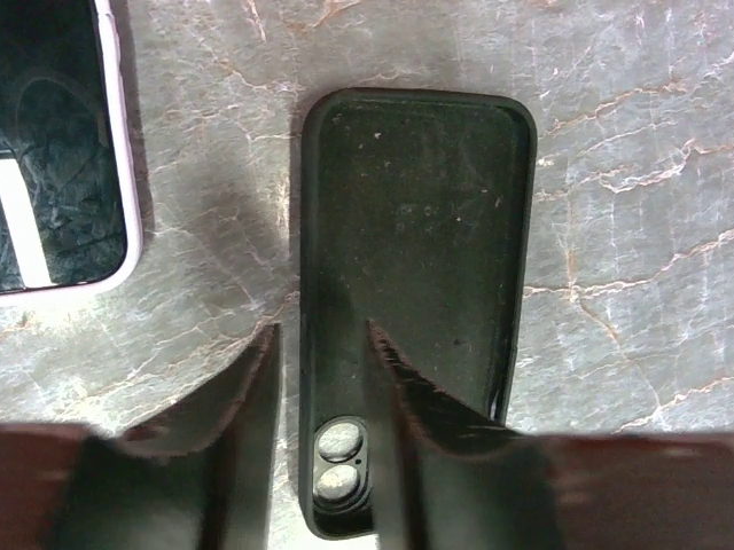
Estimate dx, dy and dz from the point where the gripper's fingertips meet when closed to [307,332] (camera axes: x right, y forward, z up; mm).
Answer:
(-6, 12, 0)

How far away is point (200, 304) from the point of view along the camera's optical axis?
0.149 m

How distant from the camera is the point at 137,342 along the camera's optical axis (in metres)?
0.145

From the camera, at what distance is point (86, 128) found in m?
0.117

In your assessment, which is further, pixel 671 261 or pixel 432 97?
pixel 671 261

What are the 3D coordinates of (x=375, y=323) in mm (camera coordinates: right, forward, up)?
(3, 167, -16)

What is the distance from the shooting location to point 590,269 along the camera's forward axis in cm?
19.7

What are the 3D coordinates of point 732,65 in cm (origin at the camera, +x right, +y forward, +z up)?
(13.6, 19.5, 7.8)

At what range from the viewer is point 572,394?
0.690ft

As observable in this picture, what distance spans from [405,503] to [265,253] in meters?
0.101

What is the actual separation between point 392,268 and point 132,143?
0.285 ft

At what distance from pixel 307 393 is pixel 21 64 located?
0.402 ft

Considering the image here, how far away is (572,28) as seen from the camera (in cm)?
16.9

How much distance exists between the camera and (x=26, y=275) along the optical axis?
0.120 m

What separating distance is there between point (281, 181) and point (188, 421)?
0.088 meters

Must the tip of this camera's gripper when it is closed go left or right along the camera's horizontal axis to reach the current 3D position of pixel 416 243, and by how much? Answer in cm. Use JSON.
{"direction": "right", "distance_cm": 3.0}

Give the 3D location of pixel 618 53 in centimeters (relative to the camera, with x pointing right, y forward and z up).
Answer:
(8.7, 17.7, 7.7)

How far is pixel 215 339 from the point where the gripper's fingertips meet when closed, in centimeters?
3.5

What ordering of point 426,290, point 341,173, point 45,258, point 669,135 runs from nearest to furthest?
1. point 45,258
2. point 341,173
3. point 426,290
4. point 669,135

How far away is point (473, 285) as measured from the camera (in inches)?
6.95

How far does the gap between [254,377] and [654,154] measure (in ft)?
0.571

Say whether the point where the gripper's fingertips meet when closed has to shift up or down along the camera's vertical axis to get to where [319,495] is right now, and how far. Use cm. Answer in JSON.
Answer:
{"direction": "down", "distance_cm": 6.2}

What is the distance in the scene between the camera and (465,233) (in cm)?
17.0

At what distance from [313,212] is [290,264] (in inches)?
0.72

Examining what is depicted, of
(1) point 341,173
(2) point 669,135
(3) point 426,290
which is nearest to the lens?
(1) point 341,173

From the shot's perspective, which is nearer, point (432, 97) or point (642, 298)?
point (432, 97)

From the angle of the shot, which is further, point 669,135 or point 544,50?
point 669,135
